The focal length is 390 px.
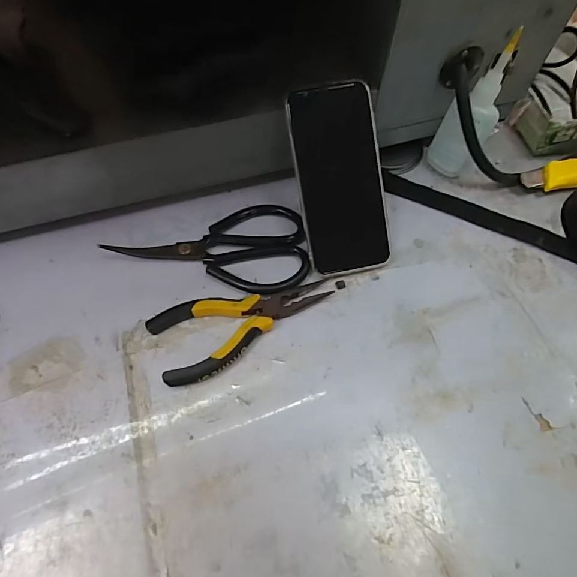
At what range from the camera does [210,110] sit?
0.34 m

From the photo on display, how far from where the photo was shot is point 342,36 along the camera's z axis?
317 mm

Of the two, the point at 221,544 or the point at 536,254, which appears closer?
the point at 221,544

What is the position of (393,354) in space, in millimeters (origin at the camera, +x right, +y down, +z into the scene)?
(88, 56, 323)

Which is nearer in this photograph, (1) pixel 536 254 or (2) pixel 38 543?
(2) pixel 38 543

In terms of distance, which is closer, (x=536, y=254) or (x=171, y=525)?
(x=171, y=525)

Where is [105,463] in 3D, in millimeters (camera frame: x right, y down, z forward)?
(-133, 127, 280)

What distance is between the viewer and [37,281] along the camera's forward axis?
1.166ft

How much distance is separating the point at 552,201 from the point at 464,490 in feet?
1.01

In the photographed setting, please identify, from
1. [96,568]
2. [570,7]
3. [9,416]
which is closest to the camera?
[96,568]

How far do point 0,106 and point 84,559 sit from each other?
1.151 ft

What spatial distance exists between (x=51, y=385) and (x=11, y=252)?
152 millimetres

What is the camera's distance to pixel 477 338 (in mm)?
328

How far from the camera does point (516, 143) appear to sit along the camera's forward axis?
45.0cm

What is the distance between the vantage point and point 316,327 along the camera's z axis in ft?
1.11

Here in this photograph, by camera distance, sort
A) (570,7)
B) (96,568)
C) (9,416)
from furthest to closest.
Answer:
(570,7)
(9,416)
(96,568)

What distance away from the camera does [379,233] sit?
13.97 inches

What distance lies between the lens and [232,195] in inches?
16.16

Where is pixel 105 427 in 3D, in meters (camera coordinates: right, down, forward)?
(-0.140, 0.107, 0.294)

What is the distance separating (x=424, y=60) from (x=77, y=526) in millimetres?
458

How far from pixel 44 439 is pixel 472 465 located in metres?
0.32

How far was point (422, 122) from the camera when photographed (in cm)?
40.1

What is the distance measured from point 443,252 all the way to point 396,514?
0.763 ft
